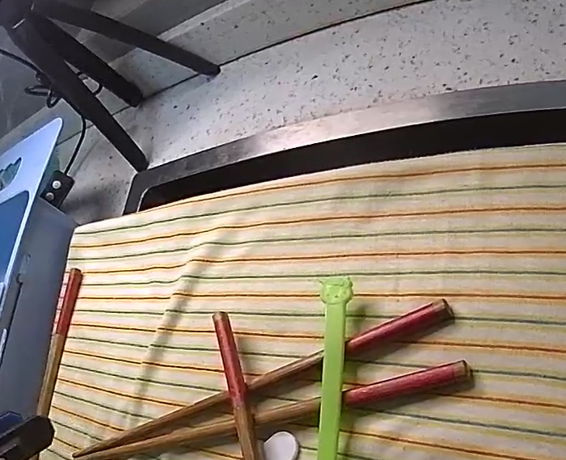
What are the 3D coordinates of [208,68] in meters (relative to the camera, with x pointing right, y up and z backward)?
(-0.055, 0.138, -0.403)

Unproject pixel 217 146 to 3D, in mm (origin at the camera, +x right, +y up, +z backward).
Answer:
(-45, 61, -356)

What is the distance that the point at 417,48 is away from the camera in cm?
30.0

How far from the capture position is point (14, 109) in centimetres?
50.5

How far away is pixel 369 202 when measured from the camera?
0.218 meters

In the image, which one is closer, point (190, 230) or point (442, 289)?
point (442, 289)

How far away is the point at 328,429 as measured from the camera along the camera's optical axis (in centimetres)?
16.9

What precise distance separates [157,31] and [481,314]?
13.47 inches

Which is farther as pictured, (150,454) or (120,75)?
(120,75)

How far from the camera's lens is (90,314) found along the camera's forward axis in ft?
0.965

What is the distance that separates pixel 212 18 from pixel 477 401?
0.321 m

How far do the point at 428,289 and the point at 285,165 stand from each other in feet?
0.492

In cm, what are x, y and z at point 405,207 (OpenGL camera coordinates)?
(5.2, 1.1, -20.8)

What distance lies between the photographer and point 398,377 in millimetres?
169

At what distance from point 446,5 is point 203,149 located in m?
0.207

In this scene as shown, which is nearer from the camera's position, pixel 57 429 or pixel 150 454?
pixel 150 454

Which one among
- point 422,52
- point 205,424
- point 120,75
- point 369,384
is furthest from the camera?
point 120,75

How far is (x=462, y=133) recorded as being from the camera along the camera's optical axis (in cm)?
25.1

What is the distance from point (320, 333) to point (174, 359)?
82 mm

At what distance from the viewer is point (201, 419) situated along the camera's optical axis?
21.3 centimetres

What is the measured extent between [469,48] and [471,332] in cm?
19.1

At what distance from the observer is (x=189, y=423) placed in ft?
0.709

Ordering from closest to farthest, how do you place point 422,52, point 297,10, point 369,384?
point 369,384 < point 422,52 < point 297,10
